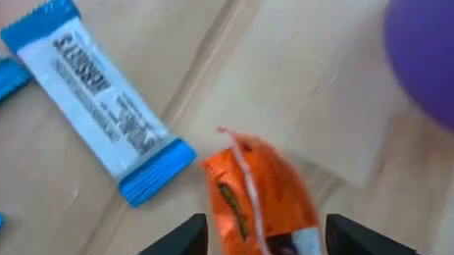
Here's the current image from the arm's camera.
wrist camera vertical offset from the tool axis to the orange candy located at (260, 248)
down by 0.7 centimetres
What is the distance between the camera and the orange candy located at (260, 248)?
11.0 centimetres
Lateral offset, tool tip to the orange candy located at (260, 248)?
left by 0.3 centimetres
